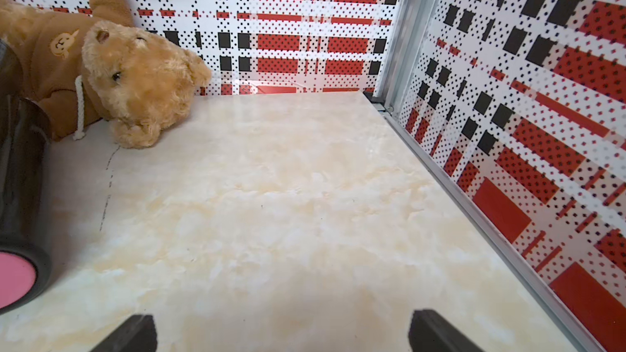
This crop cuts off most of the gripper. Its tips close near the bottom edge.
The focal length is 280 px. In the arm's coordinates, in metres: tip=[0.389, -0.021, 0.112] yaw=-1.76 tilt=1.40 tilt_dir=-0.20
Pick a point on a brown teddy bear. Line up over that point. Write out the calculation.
Brown teddy bear: at (120, 78)
Going straight down, the gripper lands: below the picture
Gap right in the picture: about -0.178 m
Gap up in the picture: about 0.261 m
Picture right, in the arm's axes = (cos(yaw), sin(yaw)) = (cos(-1.76), sin(-1.76)) = (-0.188, -0.982)
Picture up, in the arm's axes = (-sin(yaw), cos(yaw)) = (0.982, -0.188)
Move = gap right * picture right + gap up * picture up = -0.178 * (-0.188, -0.982) + 0.261 * (0.982, -0.188) = (0.290, 0.126) m
Target = tip + move = (0.389, -0.021) + (0.290, 0.126) = (0.679, 0.105) m
Length of the move = sqrt(0.290^2 + 0.126^2) = 0.316 m
Lined up before the move (within 0.02 m)? 0.316 >= 0.02, so no
